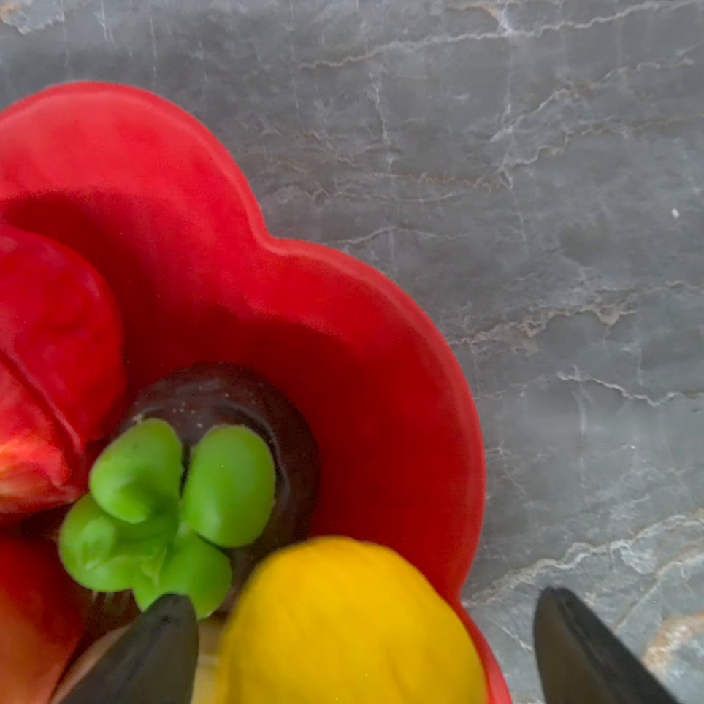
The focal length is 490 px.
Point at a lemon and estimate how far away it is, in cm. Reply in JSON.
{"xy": [352, 680], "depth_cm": 8.4}
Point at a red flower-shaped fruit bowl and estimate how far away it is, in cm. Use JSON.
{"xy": [94, 163], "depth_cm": 13.4}
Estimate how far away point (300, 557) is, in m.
0.098
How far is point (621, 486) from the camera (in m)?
0.152
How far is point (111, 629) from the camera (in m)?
0.129
